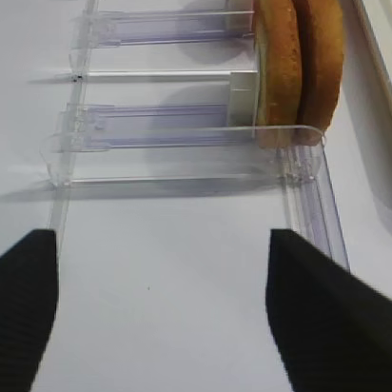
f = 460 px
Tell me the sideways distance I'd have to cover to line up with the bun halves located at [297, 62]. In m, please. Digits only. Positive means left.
-0.08

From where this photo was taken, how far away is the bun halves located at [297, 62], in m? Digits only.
0.26

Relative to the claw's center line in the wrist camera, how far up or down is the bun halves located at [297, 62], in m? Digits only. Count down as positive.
-0.02

